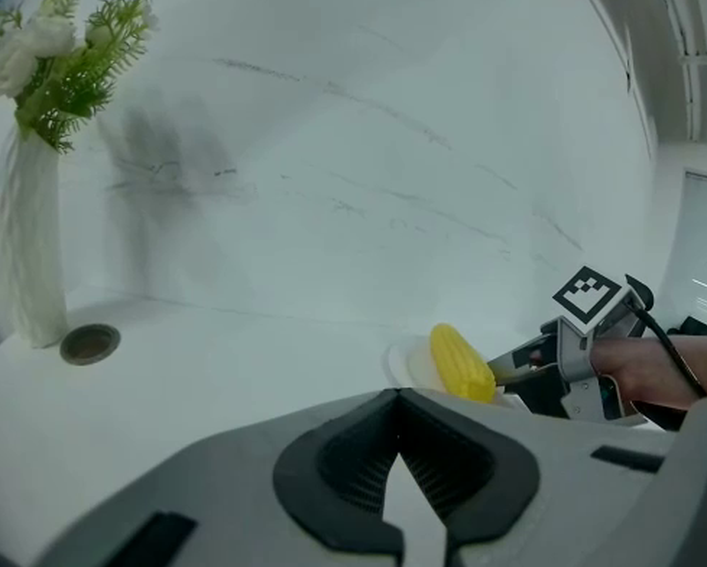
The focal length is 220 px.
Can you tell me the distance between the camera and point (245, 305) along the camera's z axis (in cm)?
30.7

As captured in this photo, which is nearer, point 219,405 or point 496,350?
point 219,405

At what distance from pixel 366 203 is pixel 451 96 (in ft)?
0.749

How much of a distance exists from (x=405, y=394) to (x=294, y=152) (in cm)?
28.6

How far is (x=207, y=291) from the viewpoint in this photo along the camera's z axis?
286 millimetres

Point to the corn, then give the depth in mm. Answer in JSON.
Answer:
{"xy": [459, 363], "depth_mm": 225}

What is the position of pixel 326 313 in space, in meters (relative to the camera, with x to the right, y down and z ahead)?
(-0.043, 0.046, 0.343)

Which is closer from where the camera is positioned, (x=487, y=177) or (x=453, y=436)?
(x=453, y=436)

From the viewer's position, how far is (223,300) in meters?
0.296

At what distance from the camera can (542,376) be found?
6.50 inches

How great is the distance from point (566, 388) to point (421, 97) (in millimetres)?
414

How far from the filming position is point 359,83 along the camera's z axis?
0.762 ft

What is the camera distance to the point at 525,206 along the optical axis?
1.214ft

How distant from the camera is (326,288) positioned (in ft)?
1.078

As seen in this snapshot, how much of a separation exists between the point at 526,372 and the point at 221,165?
42.7cm

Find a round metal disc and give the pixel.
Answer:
(88, 342)

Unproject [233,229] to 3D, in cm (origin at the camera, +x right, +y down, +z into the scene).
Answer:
(-15.6, -6.9, 26.9)

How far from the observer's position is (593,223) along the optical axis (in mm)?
482

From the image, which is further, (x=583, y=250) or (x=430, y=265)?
(x=583, y=250)
